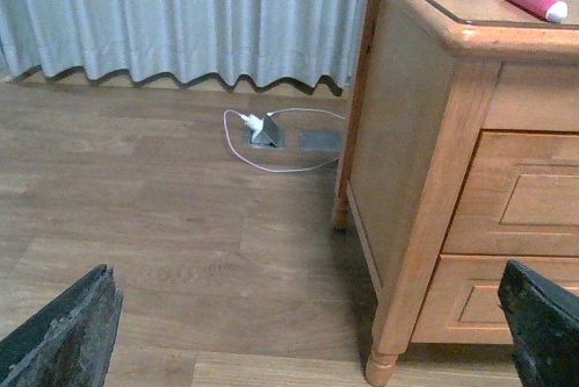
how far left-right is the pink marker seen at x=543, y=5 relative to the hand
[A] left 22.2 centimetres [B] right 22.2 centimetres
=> [B]
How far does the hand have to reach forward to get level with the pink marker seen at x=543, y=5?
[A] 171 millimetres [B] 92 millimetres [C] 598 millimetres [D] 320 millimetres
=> [D]
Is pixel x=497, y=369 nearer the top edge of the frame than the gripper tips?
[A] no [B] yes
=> [A]
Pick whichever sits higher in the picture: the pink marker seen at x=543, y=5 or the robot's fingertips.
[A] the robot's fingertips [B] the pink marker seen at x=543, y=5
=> [B]
